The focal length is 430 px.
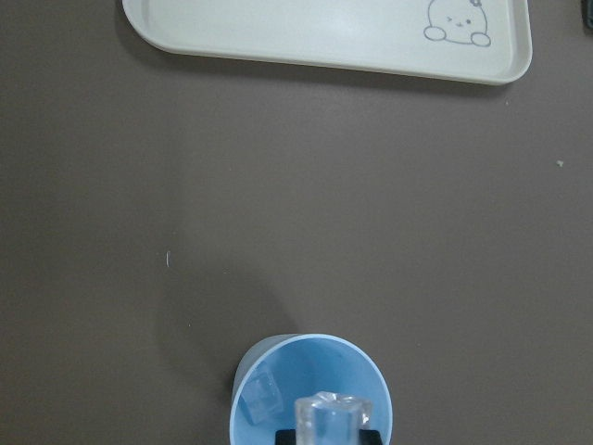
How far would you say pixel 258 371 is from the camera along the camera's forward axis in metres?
0.267

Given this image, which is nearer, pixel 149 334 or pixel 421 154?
pixel 149 334

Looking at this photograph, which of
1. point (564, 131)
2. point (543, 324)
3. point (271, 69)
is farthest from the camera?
point (564, 131)

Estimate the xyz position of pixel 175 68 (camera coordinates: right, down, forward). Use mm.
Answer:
(-80, -103, 283)

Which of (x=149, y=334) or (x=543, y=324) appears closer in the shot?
(x=149, y=334)

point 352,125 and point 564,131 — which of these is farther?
point 564,131

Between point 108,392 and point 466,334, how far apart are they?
239mm

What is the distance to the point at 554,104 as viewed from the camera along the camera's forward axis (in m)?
0.354

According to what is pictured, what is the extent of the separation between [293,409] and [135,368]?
0.323 feet

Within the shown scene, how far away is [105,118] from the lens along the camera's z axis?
0.269m

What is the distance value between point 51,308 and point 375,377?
7.31 inches

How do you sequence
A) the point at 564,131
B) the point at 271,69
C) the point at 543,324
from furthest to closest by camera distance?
1. the point at 564,131
2. the point at 543,324
3. the point at 271,69

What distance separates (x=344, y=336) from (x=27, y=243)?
0.662 feet

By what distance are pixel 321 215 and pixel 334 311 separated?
0.065 meters

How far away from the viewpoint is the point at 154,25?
282 mm

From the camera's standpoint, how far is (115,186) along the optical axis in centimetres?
26.5

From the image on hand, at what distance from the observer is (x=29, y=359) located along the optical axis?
9.54 inches

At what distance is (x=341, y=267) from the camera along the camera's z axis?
29.3 cm

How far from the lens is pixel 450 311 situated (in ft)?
1.011

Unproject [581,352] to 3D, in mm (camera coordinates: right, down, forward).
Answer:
(219, 98, 330)

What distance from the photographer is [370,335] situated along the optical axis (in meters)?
0.291

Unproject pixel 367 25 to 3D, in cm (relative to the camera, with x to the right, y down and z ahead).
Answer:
(5.2, -14.8, 32.0)

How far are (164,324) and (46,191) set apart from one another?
0.105 meters
